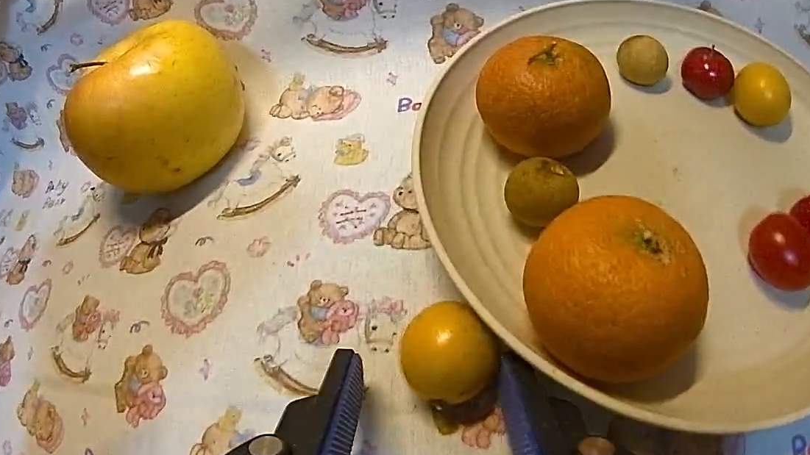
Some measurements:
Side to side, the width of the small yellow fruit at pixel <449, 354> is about 1.0 inches.
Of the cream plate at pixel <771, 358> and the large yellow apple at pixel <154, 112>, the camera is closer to the cream plate.
